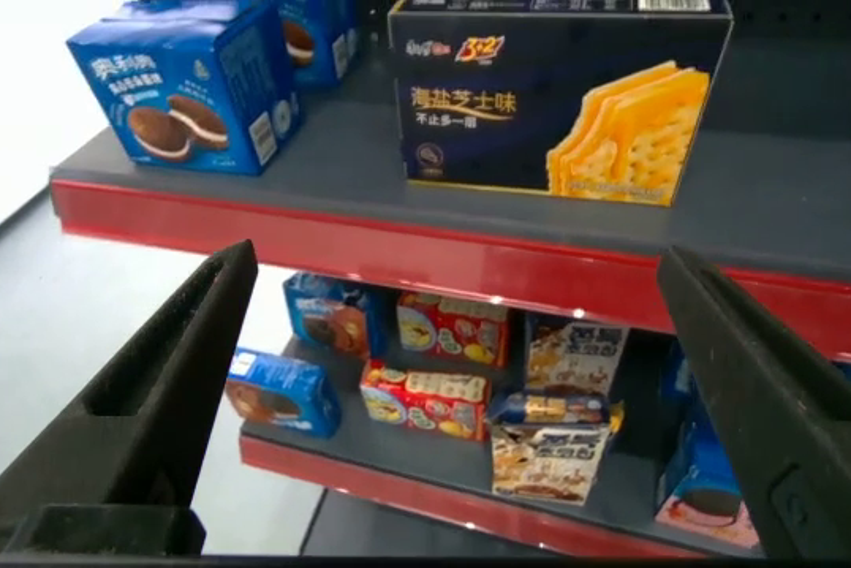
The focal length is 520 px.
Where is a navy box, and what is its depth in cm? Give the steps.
Location: (554, 86)
Edge pixels: (397, 102), (704, 102)
Apparent size = 704 - 397 = 307 px
True size ~ 15.5 cm
Depth = focal length * true size / apparent size = 520 * 15.5 / 307 = 26.3 cm
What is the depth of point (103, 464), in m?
0.072
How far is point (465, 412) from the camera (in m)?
0.577
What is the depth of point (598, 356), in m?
0.579
